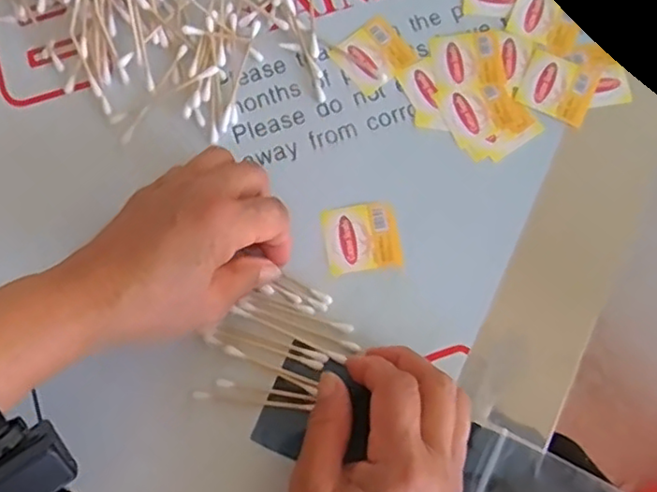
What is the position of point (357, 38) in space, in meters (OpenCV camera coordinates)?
(0.019, -0.131, 0.407)

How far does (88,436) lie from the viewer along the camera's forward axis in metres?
0.357

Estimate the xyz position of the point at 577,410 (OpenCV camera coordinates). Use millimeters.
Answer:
(319, 210, 824)

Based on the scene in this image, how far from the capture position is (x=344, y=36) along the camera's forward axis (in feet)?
1.340

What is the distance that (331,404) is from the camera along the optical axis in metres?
0.318

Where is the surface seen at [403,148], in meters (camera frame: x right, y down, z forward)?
(0.046, -0.059, 0.391)

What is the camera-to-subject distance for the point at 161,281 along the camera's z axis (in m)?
0.286

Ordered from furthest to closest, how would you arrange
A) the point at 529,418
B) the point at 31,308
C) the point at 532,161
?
the point at 532,161, the point at 529,418, the point at 31,308

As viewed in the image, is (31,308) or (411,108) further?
(411,108)

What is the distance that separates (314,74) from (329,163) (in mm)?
59

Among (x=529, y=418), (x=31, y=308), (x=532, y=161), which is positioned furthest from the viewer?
(x=532, y=161)

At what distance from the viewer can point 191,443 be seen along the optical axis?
1.141 ft

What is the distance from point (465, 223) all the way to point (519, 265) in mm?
39

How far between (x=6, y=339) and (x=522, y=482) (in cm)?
25.9

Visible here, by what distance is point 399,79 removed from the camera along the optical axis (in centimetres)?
40.1

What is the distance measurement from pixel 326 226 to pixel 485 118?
0.119m

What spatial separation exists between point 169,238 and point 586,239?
23.3 centimetres

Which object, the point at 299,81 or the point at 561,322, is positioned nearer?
the point at 561,322

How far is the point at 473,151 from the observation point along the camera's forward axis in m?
0.389

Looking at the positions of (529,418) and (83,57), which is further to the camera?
(83,57)

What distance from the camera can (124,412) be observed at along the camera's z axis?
35.6cm

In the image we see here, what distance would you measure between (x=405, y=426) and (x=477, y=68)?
0.229 meters

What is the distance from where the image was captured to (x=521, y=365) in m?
0.356
